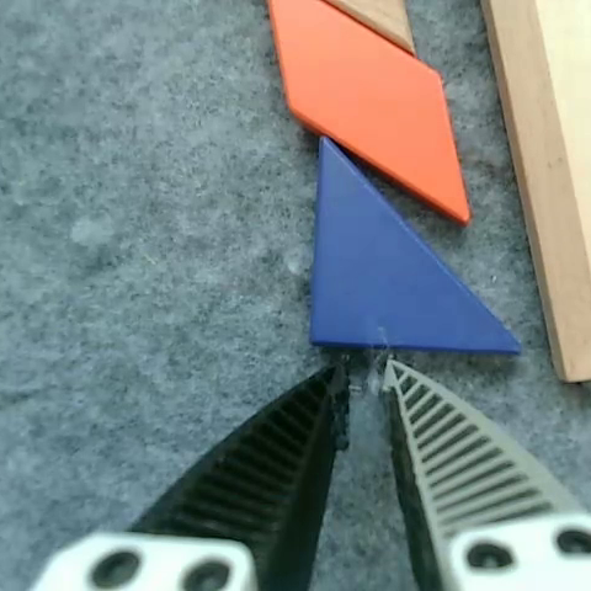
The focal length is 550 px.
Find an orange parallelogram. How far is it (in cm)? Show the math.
Pixel: (362, 92)
Edge pixels: (345, 147), (406, 52)
Size in pixels = √((406 - 345)² + (147 - 52)²) = 113 px
Physical size ≈ 2.5 cm
Depth = focal length × physical size / size in pixels = 550 × 2.5 / 113 = 12.2 cm
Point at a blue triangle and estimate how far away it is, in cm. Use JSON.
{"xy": [384, 292], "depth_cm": 12.3}
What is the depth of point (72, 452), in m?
0.14
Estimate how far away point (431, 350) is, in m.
0.12
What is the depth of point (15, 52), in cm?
14.0
